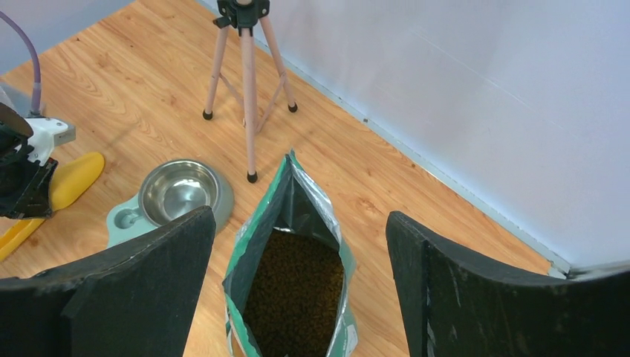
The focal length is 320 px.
the surface at x=244, y=178 / the surface at x=527, y=101 distance: 497 millimeters
line length the surface at x=333, y=68 to the surface at x=533, y=166: 426 millimeters
sensor-to-surface at x=548, y=73 distance: 432 millimeters
